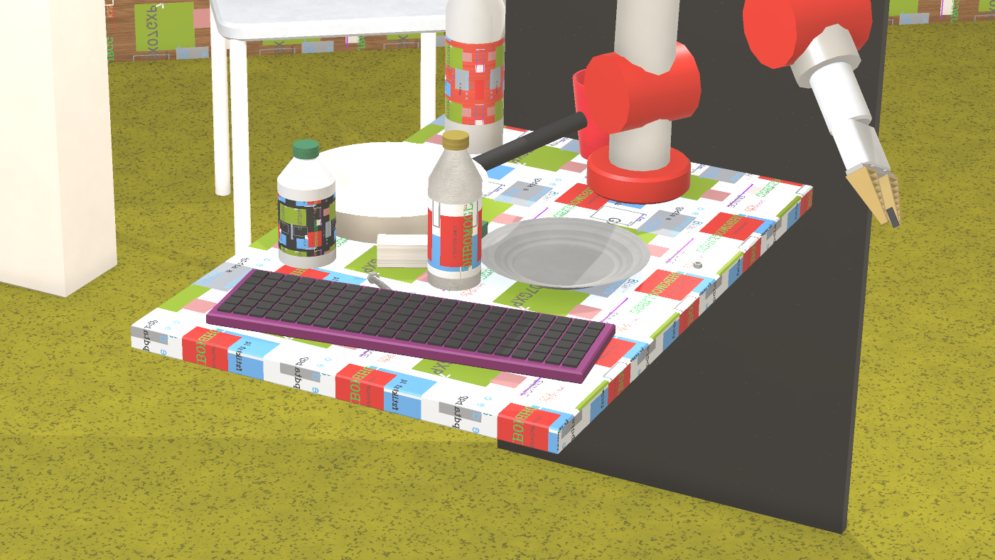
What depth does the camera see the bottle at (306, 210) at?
roughly 3.02m
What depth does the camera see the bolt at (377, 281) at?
roughly 3.00m
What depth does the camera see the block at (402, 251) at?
roughly 3.05m
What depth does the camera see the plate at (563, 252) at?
roughly 3.10m
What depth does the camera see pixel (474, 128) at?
roughly 3.37m
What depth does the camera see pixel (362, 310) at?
roughly 2.91m
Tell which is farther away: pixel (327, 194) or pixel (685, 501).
pixel (685, 501)
